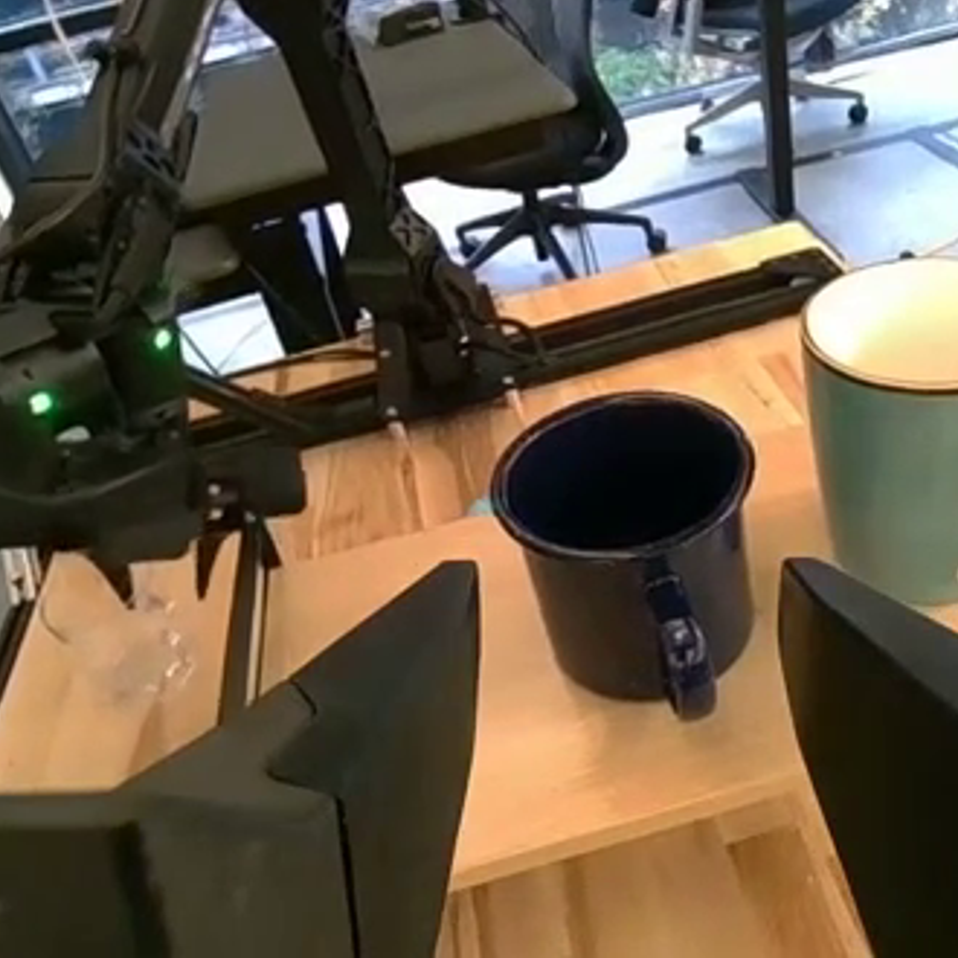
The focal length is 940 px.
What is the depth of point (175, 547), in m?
0.529
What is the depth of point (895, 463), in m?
0.350
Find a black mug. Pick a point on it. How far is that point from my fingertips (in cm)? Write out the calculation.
Where the fingertips would meet: pixel (640, 597), depth ≈ 10.9 cm
Black mug: pixel (622, 483), depth ≈ 41.5 cm
Ahead = object depth - fingertip depth = 41.5 - 10.9 = 30.6 cm
Right of the fingertips ≈ 2.2 cm
Down from the fingertips ≈ 0.2 cm
Distance = √(ahead² + right² + down²) = √(30.6² + 2.2² + 0.2²) = 30.7 cm
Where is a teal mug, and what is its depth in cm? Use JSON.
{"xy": [936, 332], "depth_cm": 34.8}
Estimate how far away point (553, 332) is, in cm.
93.3
